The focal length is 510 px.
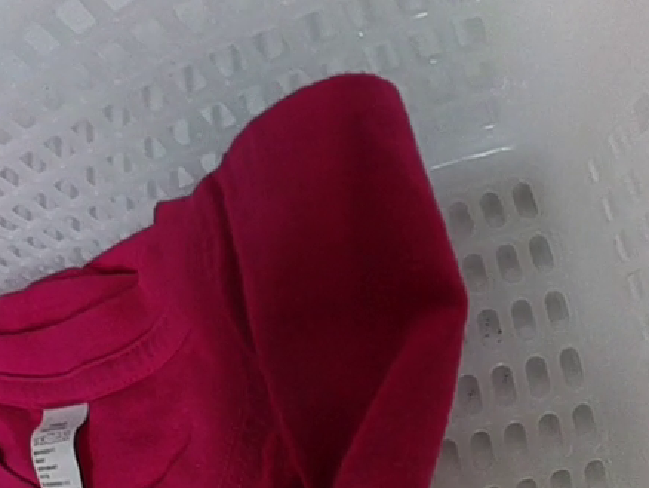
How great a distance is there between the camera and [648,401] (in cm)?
11.3

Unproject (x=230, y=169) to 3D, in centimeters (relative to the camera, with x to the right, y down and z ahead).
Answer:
(-2.3, -1.8, 12.4)

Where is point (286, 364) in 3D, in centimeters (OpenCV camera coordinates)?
(-0.9, 2.7, 11.1)

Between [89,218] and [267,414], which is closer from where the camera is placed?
[267,414]

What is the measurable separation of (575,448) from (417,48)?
110mm

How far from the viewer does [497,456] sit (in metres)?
0.125

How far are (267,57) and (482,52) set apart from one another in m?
0.049

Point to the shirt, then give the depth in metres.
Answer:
(125, 430), 0.137 metres

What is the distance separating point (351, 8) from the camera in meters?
0.097

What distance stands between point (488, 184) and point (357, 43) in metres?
0.061

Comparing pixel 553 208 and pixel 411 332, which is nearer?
pixel 411 332

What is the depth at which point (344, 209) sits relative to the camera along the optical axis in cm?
11.0

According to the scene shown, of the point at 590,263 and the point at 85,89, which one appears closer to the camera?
the point at 85,89

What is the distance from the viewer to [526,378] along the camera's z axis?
12.7 centimetres

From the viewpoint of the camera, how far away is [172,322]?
13.5cm

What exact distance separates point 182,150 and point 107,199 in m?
0.032

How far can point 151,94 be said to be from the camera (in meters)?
0.110

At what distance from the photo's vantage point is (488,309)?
13.5 centimetres
